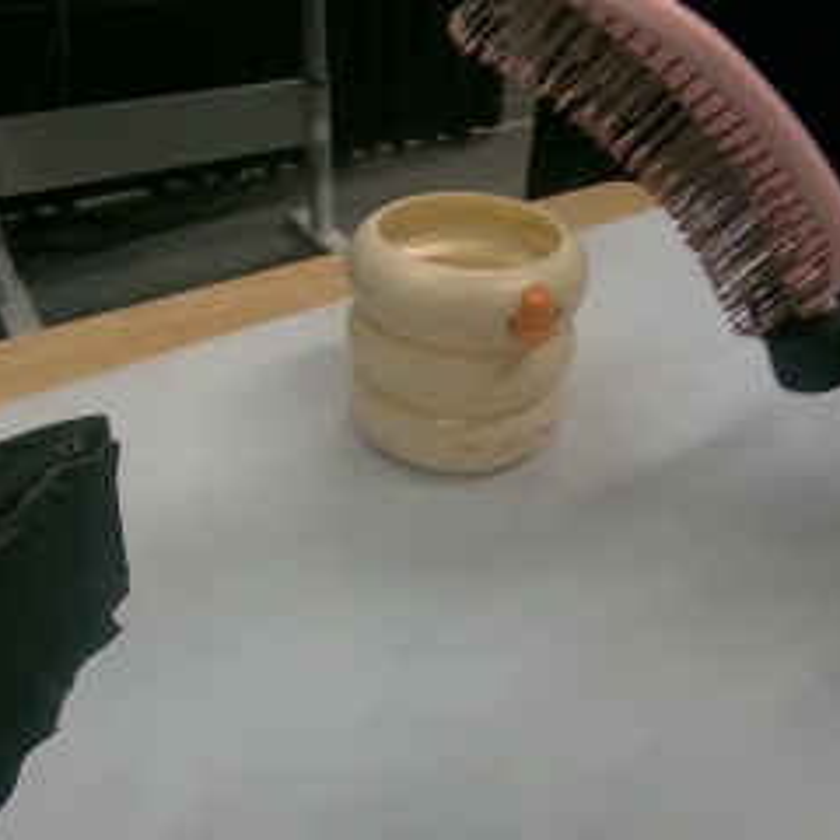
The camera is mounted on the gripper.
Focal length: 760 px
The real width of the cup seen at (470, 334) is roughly 10 centimeters.
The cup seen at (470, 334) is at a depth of 29 centimeters.
